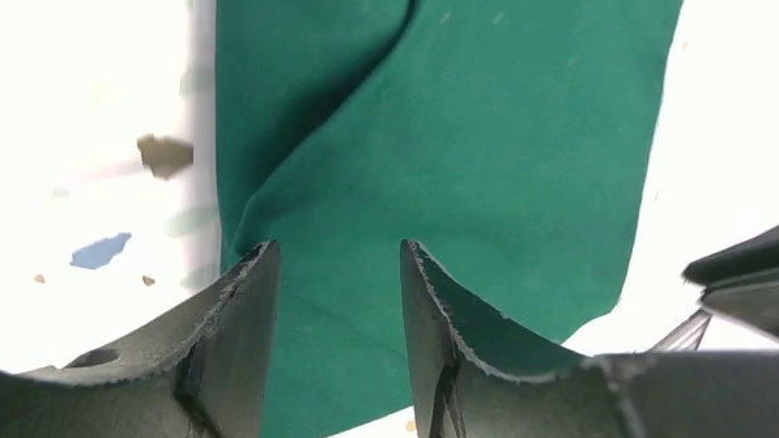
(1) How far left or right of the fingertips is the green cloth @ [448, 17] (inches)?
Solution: Right 1.6 inches.
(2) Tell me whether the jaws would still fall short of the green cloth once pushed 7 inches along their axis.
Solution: No.
